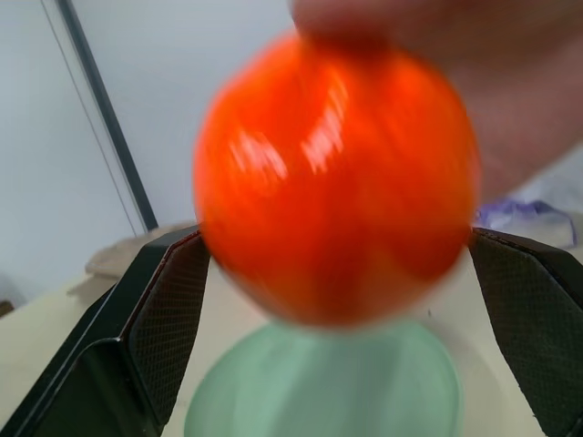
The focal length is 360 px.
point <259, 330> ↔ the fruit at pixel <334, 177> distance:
311 mm.
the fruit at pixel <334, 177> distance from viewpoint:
68 mm.
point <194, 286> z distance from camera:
82 mm.
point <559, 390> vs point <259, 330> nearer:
Point <559, 390>.
